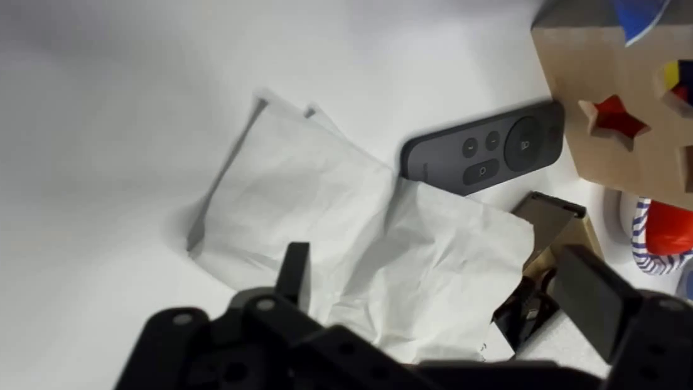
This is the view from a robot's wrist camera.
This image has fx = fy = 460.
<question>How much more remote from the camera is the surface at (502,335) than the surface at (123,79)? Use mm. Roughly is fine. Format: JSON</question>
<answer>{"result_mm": 130}</answer>
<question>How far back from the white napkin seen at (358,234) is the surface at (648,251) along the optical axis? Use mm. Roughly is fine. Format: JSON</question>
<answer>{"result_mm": 122}</answer>
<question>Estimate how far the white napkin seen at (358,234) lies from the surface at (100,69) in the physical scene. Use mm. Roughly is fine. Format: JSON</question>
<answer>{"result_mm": 161}</answer>
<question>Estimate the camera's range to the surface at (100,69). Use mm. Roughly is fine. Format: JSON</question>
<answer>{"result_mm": 189}</answer>
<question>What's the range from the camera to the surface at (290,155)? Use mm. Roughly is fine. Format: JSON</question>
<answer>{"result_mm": 244}</answer>
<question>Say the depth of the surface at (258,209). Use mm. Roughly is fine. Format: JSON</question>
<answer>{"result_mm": 244}</answer>
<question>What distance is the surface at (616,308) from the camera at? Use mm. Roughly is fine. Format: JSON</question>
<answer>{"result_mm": 126}</answer>
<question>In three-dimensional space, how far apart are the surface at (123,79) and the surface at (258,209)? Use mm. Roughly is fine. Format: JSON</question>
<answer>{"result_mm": 88}</answer>
